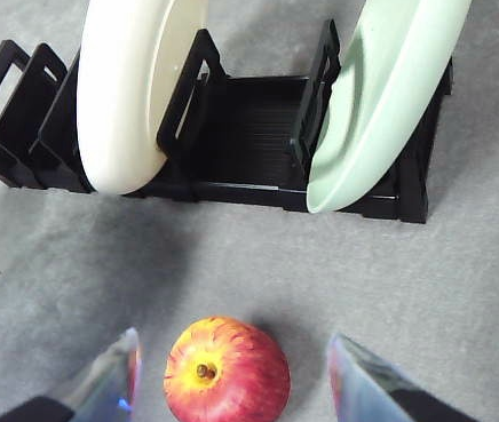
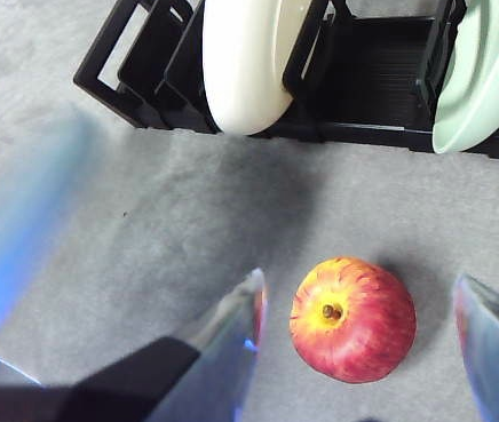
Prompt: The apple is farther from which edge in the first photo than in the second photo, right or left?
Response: right

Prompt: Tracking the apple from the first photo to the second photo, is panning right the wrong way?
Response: no

